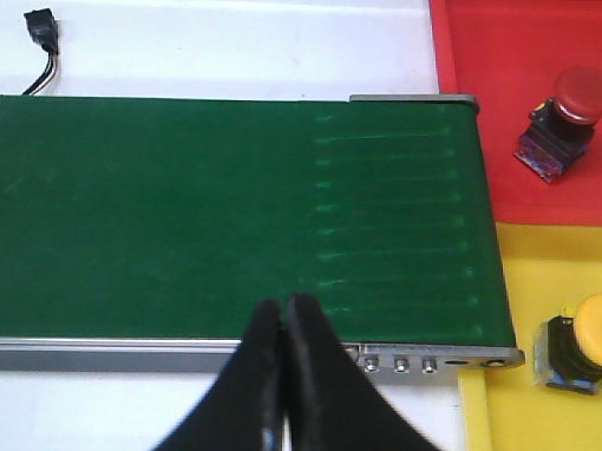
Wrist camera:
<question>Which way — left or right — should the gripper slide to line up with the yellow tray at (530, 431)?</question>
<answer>Right</answer>
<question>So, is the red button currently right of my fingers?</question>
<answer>Yes</answer>
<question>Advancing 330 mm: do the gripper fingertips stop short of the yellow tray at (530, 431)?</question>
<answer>No</answer>
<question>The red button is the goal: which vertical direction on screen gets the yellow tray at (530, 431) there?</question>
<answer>Up</answer>
